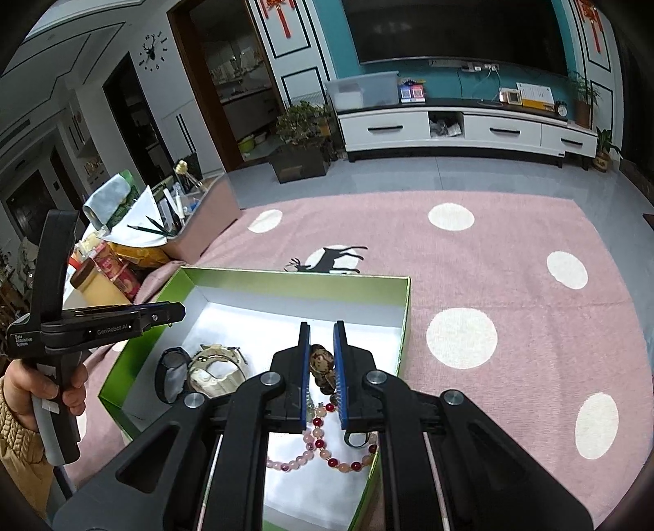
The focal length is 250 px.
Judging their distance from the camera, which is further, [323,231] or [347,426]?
[323,231]

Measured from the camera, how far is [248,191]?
186.2cm

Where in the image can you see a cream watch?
[217,370]

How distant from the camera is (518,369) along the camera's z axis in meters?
0.162

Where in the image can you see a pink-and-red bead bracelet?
(327, 454)

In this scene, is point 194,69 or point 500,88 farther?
point 194,69

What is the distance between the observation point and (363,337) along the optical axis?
9.36 inches

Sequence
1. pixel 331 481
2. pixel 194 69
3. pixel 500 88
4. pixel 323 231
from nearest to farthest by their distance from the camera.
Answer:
pixel 331 481, pixel 323 231, pixel 500 88, pixel 194 69

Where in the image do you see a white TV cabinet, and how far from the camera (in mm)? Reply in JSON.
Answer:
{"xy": [462, 131], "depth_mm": 1304}

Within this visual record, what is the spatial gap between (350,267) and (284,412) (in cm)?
26.3

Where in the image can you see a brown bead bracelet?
(321, 366)

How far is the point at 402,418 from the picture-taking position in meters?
0.055

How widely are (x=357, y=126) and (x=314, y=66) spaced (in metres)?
0.655

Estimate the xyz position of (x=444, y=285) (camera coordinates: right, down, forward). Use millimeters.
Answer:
(135, 23, 257)

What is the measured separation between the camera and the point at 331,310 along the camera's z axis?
245 millimetres

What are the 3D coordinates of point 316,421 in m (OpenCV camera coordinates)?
(-0.006, 0.131, 0.183)

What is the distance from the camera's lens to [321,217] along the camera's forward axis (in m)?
0.420

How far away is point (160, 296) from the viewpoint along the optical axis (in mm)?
259

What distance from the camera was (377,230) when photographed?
360 mm

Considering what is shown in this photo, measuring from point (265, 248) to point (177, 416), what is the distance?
0.362 m

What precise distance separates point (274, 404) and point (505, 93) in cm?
211.2
